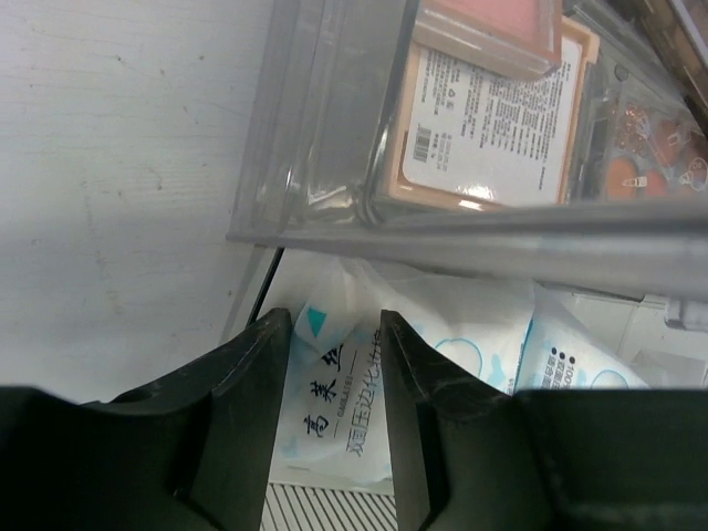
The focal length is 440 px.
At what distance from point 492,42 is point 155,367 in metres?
0.201

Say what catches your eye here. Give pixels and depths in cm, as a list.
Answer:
- orange palette (499, 111): 13.0 cm

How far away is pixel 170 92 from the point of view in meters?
0.210

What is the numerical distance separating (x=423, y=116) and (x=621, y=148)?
0.249 ft

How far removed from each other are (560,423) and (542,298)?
0.167 m

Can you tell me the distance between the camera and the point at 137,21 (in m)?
0.202

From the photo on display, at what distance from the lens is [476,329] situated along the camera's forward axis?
0.158 metres

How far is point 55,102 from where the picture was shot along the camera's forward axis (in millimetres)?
193

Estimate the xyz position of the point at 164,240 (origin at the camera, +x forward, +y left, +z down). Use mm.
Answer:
(213, 89, -14)

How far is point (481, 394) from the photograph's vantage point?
0.076 metres

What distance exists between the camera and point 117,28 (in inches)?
7.86

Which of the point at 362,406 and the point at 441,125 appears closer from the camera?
the point at 441,125

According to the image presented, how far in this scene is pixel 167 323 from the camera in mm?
217

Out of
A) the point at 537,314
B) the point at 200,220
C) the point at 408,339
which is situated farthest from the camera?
the point at 200,220

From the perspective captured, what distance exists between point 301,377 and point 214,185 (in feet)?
0.402

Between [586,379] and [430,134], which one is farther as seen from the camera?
[586,379]

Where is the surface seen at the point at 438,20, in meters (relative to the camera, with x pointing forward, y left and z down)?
(0.112, -0.024, -0.065)

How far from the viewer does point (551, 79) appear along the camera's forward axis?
0.444 ft
